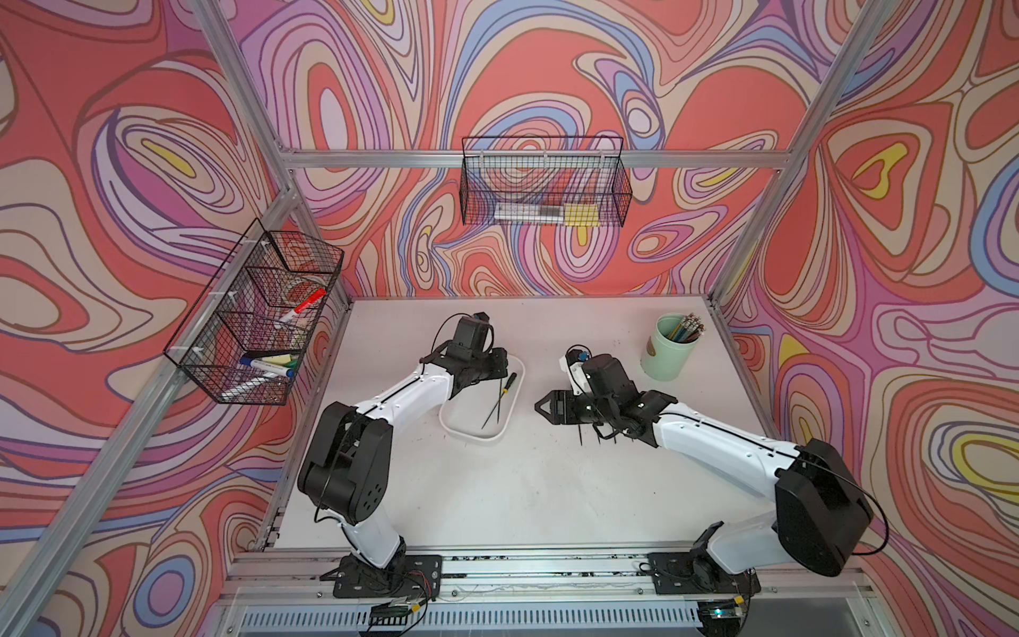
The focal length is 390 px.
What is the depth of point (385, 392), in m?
0.56
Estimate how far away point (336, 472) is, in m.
0.48
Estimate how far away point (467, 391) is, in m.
1.01
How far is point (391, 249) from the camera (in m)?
1.13
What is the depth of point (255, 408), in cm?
85.6
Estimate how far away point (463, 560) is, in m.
0.78
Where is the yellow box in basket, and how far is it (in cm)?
(573, 211), 92.7 cm
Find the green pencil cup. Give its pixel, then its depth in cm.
(664, 358), 98.9 cm
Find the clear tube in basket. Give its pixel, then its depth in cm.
(549, 214), 83.5 cm
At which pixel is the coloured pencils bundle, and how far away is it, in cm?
(689, 328), 91.7 cm
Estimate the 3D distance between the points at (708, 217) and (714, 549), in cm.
82.1
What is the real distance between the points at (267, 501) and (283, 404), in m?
0.36
